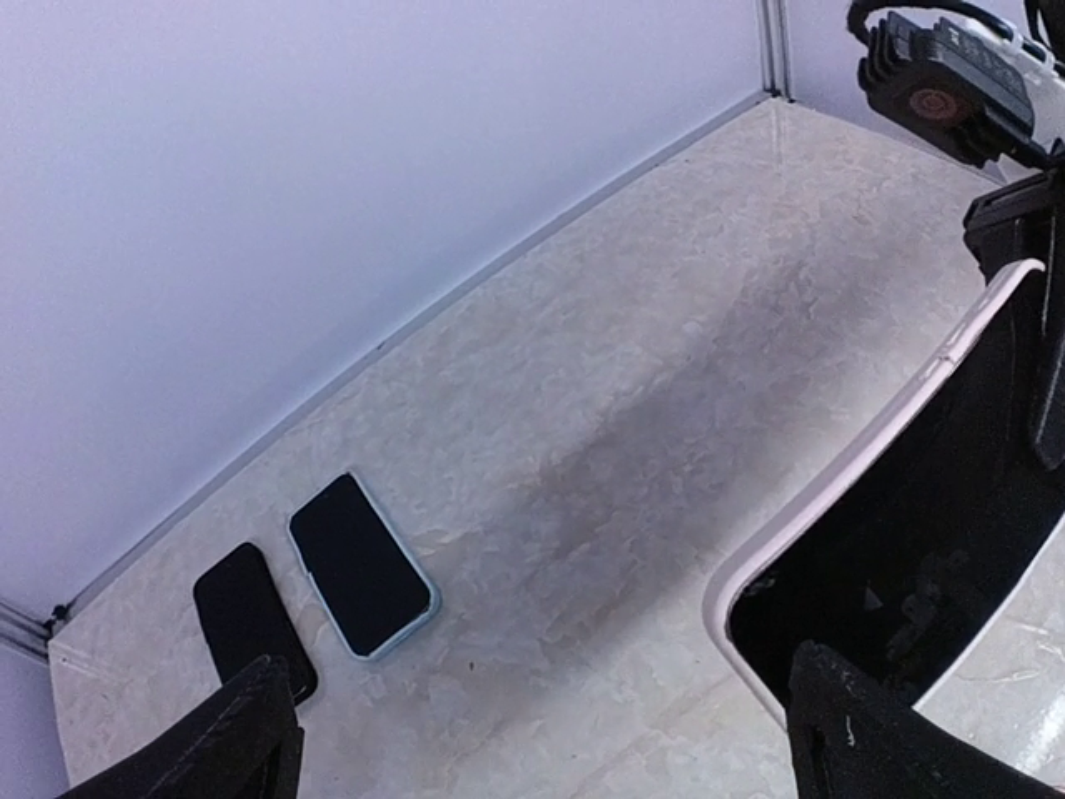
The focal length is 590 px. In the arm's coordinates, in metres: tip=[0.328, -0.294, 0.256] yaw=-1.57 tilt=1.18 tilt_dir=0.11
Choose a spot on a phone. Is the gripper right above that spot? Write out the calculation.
Phone: at (375, 591)
Going straight down, the gripper lands at: (660, 770)
Error right in the image ≈ -0.180 m
Error up in the image ≈ 0.127 m
Image right, in the arm's axes = (cos(yaw), sin(yaw)) = (cos(-1.57), sin(-1.57)) = (0.001, -1.000)
Image up, in the arm's axes = (-sin(yaw), cos(yaw)) = (1.000, 0.001)
Move = error right * image right + error up * image up = -0.180 * (0.001, -1.000) + 0.127 * (1.000, 0.001) = (0.127, 0.180) m
Target = tip + move = (0.328, -0.294) + (0.127, 0.180) = (0.455, -0.114) m
Distance to move = sqrt(0.127^2 + 0.180^2) = 0.220 m
Lined up (within 0.02 m)? 0.220 >= 0.02, so no
